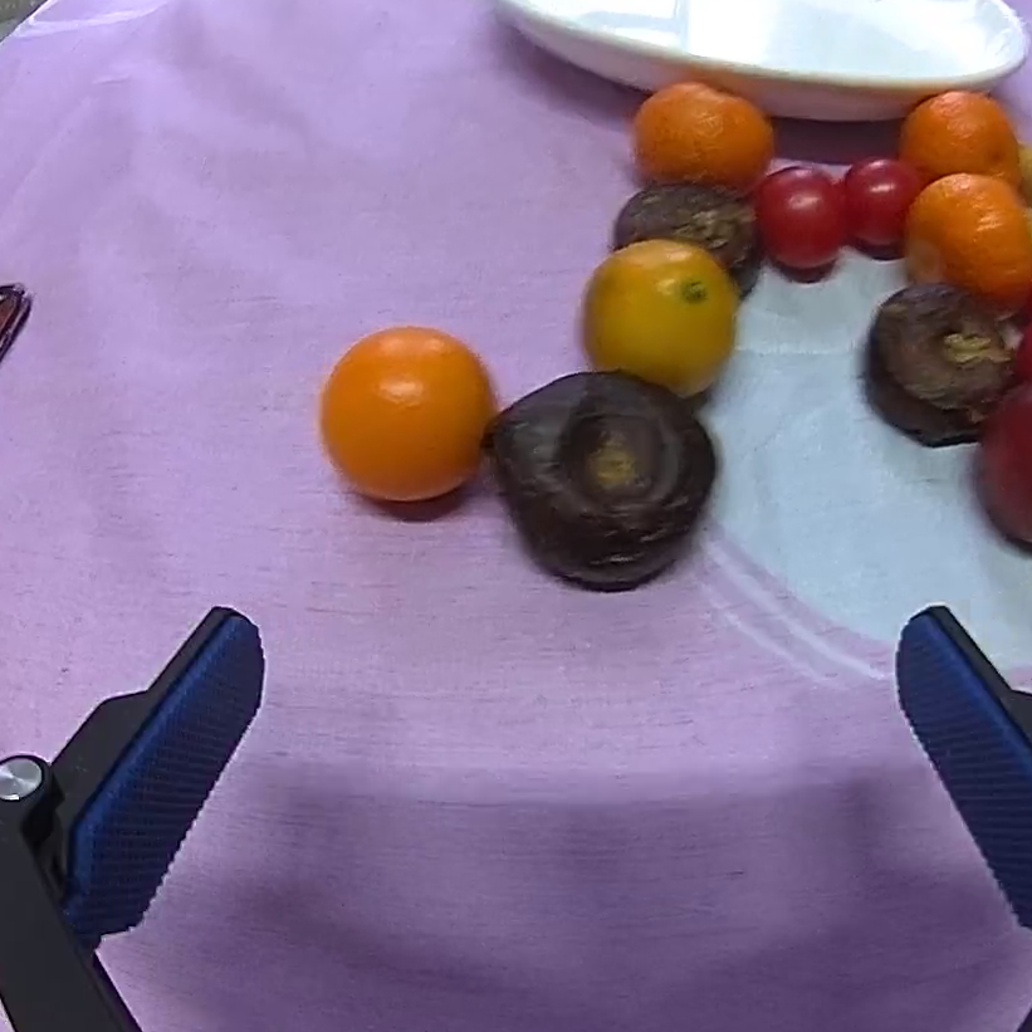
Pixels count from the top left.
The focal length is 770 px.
Prompt: Looking at the picture, would you say the white plate at (x=808, y=19) is left or right of the small orange at (x=410, y=405)?
Response: Right.

Prompt: Depth from the camera, the small orange at (x=410, y=405) as reference: is the white plate at (x=808, y=19) farther or closer?
Response: Farther.

Prompt: Which vertical direction in the frame gets the small orange at (x=410, y=405) over to the white plate at (x=808, y=19)?
Response: Up.

Prompt: Is the small orange at (x=410, y=405) slimmer than 6 centimetres? True or false?
Response: True.

